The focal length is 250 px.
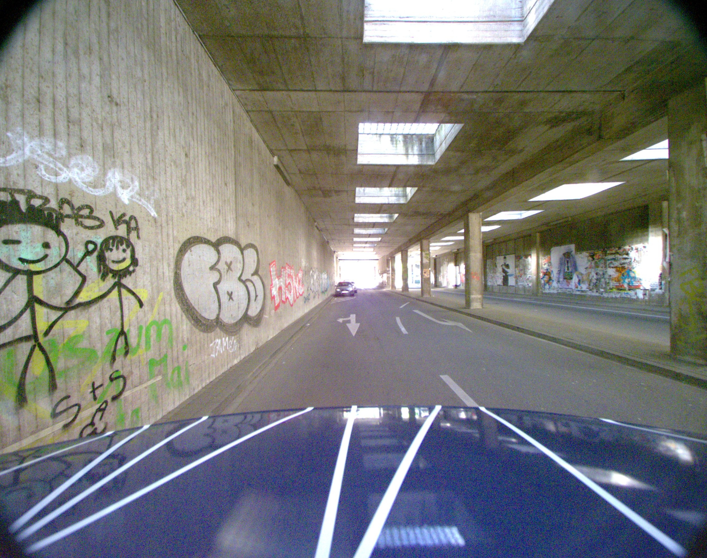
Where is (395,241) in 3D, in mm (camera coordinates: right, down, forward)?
(3592, -3557, 21787)

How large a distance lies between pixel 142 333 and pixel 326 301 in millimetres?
15982

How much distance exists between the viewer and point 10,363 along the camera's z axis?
5.09 ft

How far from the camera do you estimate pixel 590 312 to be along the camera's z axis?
10.6 metres

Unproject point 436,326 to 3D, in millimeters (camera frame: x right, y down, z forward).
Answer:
(2701, 1489, 8206)

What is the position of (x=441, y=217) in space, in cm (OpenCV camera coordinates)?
(460, -342, 1316)

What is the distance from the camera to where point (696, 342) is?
3.60m

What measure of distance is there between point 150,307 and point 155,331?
0.27 m

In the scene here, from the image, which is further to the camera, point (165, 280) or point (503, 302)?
point (503, 302)

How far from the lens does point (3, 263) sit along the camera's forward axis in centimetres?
153

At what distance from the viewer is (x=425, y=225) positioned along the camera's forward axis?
50.4ft

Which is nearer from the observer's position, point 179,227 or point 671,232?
point 179,227

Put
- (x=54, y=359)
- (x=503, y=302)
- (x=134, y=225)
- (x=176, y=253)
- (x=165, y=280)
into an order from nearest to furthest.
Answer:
(x=54, y=359), (x=134, y=225), (x=165, y=280), (x=176, y=253), (x=503, y=302)

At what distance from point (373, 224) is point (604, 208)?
12020 mm

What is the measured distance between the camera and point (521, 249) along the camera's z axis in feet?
64.7

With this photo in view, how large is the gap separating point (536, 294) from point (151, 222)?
21513 mm

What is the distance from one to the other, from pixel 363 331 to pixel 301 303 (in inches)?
141

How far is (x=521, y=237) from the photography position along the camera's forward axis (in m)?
19.2

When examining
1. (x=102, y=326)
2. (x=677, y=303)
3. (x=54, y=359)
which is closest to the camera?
(x=54, y=359)

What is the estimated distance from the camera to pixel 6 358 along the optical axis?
1523 millimetres

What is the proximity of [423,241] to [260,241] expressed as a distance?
13.7 m

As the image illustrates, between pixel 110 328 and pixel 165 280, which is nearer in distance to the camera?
pixel 110 328

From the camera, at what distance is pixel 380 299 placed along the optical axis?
19.5 metres
